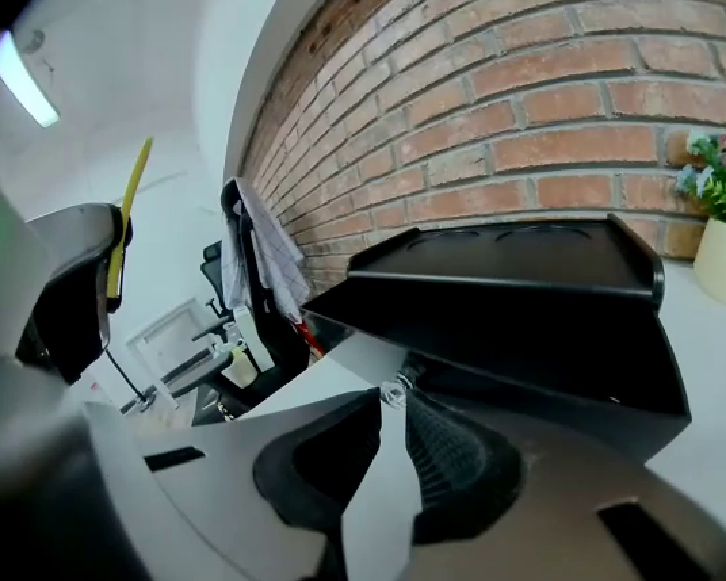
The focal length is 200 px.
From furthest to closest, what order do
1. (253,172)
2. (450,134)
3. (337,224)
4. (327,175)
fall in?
(253,172) → (337,224) → (327,175) → (450,134)

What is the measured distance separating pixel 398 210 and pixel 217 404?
90.3cm

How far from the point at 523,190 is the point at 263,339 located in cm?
87.3

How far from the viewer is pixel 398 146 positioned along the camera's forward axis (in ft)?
1.162

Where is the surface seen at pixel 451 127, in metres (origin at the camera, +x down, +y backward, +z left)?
(-0.269, -0.261, -0.138)

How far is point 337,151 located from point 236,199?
462 mm

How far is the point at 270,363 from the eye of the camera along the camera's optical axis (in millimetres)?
792

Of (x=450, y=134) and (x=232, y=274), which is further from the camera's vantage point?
(x=232, y=274)

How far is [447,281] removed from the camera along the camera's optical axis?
0.136 metres

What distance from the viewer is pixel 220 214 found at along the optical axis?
2.359m

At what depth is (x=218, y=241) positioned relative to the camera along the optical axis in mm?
2311

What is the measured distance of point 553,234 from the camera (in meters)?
0.127

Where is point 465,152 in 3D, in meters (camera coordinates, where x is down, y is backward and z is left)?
(-0.227, -0.266, -0.160)

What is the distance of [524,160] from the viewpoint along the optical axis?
20.5cm

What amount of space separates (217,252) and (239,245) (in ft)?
6.585

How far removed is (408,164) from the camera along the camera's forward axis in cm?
35.8

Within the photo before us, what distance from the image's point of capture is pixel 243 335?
75.9 cm

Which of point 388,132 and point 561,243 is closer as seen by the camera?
point 561,243

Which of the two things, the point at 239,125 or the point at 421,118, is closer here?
the point at 421,118

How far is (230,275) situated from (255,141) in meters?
0.715

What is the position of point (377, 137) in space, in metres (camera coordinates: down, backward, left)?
(-0.331, -0.379, -0.022)

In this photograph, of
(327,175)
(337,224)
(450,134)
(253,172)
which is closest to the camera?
(450,134)

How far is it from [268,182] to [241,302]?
24.81 inches
